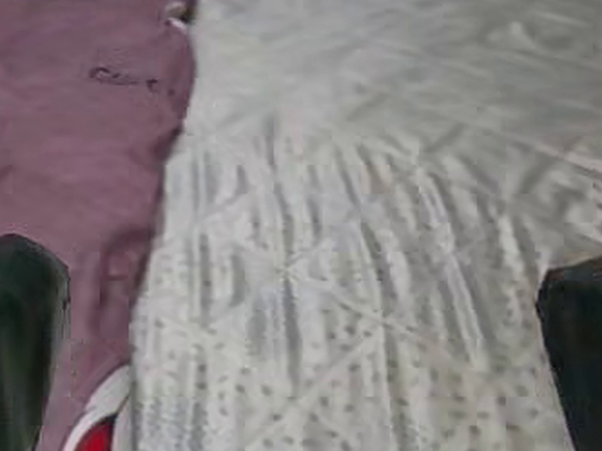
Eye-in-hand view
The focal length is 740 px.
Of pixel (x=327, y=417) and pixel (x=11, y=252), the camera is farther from pixel (x=327, y=417).
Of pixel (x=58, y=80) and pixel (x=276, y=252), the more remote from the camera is pixel (x=58, y=80).
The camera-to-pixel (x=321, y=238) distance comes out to 0.653 m.
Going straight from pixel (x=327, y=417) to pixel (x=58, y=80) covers 0.496 m.
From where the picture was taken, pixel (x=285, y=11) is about 0.982 m away.
